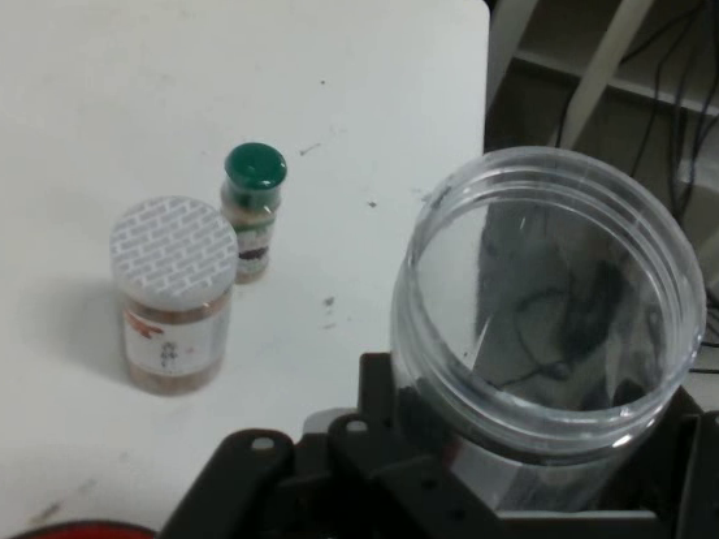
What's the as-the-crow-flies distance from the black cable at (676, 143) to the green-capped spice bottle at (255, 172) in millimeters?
Just about 1243 millimeters.
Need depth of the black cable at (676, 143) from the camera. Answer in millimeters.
I'd say 1509 millimeters.
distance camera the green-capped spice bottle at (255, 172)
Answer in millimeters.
Approximately 465 millimeters.
